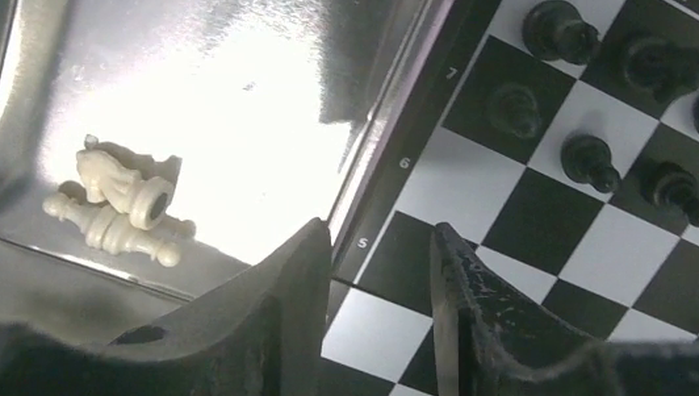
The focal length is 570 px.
Where along the depth axis is point (686,236), counting from the camera? A rough figure will do.
about 186 mm
Let me know the depth of point (693,104). A rough figure will do.
about 166 mm
Find the depth of point (1,96). A rough figure will do.
about 191 mm
Which lies at a shorter distance from the camera: point (662,74) or point (691,325)?
point (662,74)
Looking at this photo, what's the depth of point (578,191)? A rough figure will do.
about 181 mm
Estimate the distance from the camera to point (297,220). A rough figure will do.
about 204 mm
